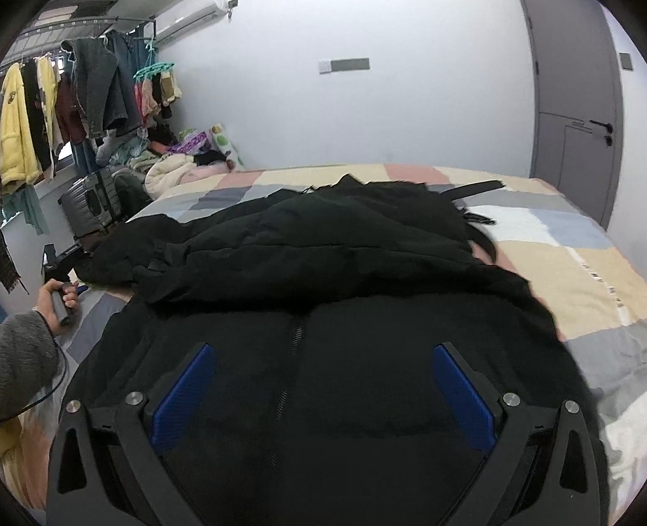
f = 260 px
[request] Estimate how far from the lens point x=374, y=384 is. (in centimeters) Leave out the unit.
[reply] 16.8
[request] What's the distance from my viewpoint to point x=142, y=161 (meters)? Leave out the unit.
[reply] 1.516
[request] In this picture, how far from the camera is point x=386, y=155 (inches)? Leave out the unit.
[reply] 65.9
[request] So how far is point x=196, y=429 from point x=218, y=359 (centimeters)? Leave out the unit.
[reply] 7.3
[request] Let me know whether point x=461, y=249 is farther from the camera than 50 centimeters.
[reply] No.
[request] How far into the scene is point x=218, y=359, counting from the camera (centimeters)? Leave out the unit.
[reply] 20.8
